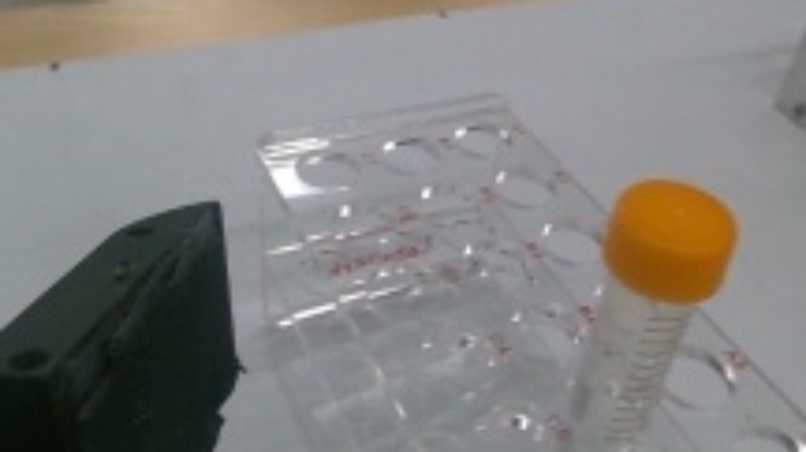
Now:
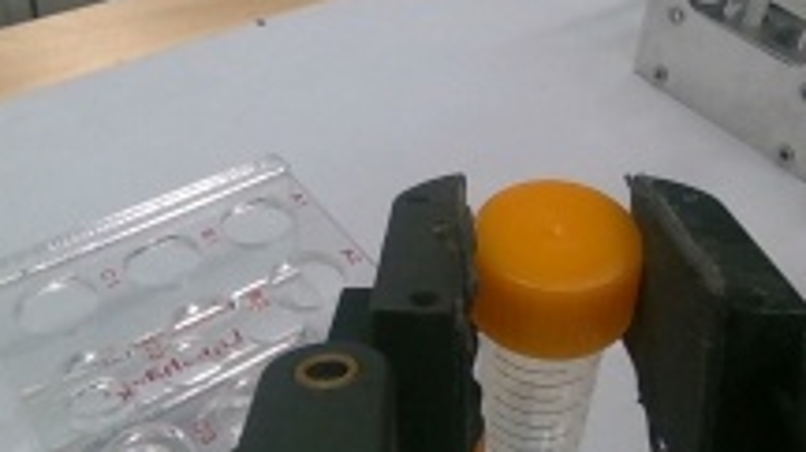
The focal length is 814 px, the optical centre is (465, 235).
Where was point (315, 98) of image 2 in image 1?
[488, 83]
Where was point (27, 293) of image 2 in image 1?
[304, 158]
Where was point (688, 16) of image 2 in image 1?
out of view
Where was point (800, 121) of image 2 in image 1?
out of view
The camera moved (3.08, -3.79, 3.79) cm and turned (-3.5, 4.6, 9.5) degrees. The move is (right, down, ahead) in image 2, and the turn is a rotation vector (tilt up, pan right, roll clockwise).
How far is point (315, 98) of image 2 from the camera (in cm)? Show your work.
In image 1: (488, 83)
Lens distortion: small
With the camera's turn undone = (488, 83) rotated by (3.5, -4.6, -9.5) degrees = (393, 34)
Parallax in x = 393 - 315 = 78 px
Pixels from centre = 393 - 465 = -72 px
Depth = (focal length * move right - pixels from centre * move ahead) / parallax = (814 * 3.08 - (-72) * 3.79) / 78 = (2507.12 - (-272.88)) / 78 = 2780 / 78 = 35.6 cm
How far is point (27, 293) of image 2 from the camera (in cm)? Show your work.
In image 1: (304, 158)
Lens distortion: small
With the camera's turn undone = (304, 158) rotated by (3.5, -4.6, -9.5) degrees = (219, 140)
Parallax in x = 219 - 27 = 192 px
Pixels from centre = 219 - 465 = -246 px
Depth = (focal length * move right - pixels from centre * move ahead) / parallax = (814 * 3.08 - (-246) * 3.79) / 192 = (2507.12 - (-932.34)) / 192 = 3439.46 / 192 = 17.9 cm
